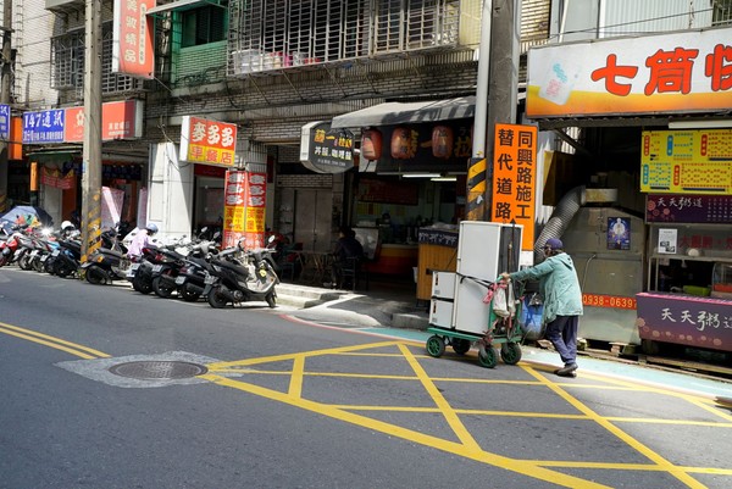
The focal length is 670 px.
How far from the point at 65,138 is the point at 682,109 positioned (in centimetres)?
1821

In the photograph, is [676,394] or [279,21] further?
[279,21]

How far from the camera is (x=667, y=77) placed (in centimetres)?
877

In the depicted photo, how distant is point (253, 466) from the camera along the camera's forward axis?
180 inches

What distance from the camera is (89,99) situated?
16.0 meters

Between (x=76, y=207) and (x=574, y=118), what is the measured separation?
22.1 meters

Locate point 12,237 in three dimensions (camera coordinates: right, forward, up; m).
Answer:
(-9.69, 18.28, 0.20)

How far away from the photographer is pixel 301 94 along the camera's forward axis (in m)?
15.4

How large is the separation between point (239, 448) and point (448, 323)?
4232 mm

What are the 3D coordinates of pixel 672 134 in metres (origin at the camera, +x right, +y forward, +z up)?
(4.30, 9.35, 1.54)

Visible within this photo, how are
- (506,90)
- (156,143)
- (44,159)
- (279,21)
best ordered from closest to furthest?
(506,90) → (279,21) → (156,143) → (44,159)

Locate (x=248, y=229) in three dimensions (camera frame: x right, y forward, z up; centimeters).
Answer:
(-295, 1669, 37)

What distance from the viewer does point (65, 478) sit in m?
4.25

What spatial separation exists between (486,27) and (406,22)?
157 inches

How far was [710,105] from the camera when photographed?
850 centimetres

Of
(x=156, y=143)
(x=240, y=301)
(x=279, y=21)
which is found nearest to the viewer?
(x=240, y=301)

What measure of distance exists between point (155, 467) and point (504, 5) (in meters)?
7.75

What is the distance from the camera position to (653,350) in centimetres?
926

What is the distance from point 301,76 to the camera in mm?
15383

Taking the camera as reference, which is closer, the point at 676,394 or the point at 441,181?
the point at 676,394

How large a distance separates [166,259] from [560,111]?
8.11 meters

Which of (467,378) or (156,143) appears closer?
(467,378)

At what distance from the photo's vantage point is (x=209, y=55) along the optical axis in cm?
1756
